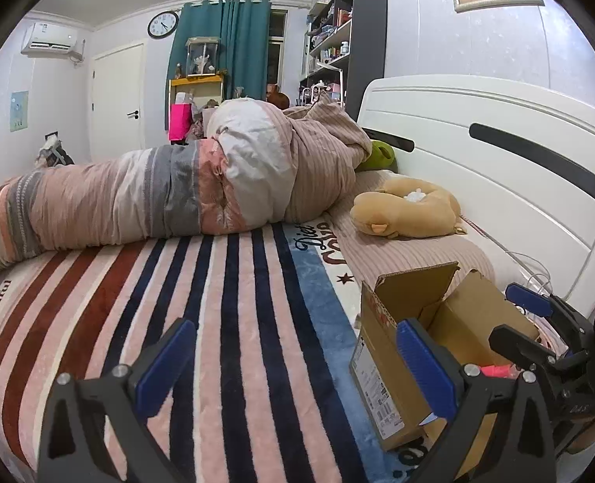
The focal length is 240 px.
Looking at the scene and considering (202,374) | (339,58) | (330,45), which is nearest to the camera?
(202,374)

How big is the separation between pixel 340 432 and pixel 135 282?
497mm

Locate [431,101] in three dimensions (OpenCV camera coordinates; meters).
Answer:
(0.543, -0.572, 0.738)

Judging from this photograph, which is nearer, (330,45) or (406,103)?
(406,103)

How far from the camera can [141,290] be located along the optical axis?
42.6cm

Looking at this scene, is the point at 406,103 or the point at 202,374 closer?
the point at 202,374

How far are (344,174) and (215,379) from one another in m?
0.577

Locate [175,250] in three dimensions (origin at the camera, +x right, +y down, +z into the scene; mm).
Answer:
(-322, 21, 575)

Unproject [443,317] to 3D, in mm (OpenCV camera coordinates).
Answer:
(214, 109, 291)

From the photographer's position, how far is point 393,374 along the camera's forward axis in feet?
0.628

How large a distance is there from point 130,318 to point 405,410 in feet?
1.508

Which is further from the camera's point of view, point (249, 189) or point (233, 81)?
point (233, 81)

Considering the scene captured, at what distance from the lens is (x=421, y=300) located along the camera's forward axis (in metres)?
0.283

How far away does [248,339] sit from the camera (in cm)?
36.2

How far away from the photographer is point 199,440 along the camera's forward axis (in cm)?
20.2

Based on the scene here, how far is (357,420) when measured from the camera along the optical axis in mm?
248

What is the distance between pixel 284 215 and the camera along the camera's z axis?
2.292 ft

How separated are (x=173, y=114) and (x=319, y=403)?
2746mm

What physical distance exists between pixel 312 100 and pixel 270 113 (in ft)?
5.317

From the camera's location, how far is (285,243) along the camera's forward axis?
2.115 ft

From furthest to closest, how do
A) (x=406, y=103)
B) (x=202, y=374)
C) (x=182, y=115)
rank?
(x=182, y=115), (x=406, y=103), (x=202, y=374)

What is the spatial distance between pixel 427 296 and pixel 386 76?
1.540 m

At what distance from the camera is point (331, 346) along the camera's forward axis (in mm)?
363
